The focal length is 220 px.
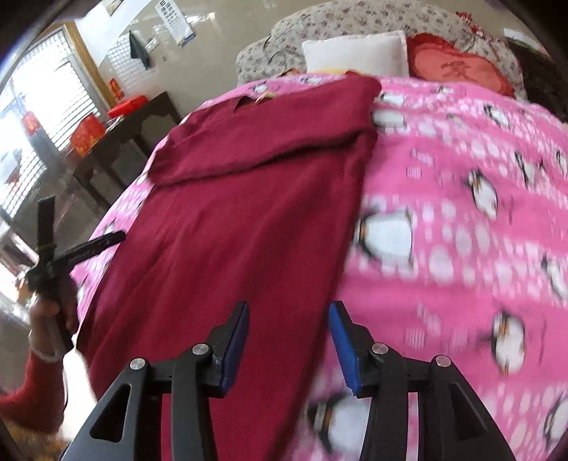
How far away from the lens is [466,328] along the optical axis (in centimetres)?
9.3

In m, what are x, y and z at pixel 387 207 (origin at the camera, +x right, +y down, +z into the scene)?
(0.078, -0.033, 0.154)

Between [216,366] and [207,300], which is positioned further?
[207,300]

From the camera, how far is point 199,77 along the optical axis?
1.14 meters

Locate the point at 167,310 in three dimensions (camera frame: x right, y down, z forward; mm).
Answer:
(-112, 56, 181)

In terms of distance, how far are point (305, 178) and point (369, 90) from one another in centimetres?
14.3

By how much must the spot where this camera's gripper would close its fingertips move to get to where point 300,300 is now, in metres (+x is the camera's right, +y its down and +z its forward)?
(0.008, -0.004, 0.012)

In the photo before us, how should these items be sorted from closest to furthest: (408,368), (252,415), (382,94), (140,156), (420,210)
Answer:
(408,368) < (252,415) < (420,210) < (382,94) < (140,156)

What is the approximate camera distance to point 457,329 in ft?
0.32

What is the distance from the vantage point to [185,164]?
1.026 feet

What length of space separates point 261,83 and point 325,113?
1.022ft

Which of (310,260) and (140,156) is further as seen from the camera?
(140,156)

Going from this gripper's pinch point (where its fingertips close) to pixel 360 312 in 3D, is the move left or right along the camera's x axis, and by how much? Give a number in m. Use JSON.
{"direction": "right", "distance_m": 0.046}

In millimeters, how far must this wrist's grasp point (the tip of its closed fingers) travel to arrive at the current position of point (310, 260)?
43

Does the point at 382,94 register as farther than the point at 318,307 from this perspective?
Yes

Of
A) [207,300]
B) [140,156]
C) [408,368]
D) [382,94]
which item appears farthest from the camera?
[140,156]

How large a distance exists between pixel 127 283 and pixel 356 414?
0.954 feet

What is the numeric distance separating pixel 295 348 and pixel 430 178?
0.543ft

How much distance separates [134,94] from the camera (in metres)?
1.34

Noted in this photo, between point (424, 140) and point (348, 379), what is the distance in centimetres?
20.2

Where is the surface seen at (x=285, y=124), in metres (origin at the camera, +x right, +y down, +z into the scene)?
(0.000, -0.155, 0.235)

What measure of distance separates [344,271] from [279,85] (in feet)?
1.48

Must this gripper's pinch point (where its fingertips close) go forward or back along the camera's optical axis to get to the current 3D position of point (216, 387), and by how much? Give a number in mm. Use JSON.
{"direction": "back", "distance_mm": 68}

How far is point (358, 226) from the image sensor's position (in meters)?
0.16

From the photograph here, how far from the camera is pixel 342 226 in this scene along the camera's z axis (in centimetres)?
16.0

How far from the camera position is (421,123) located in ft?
0.53

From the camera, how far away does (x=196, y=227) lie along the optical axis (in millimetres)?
230
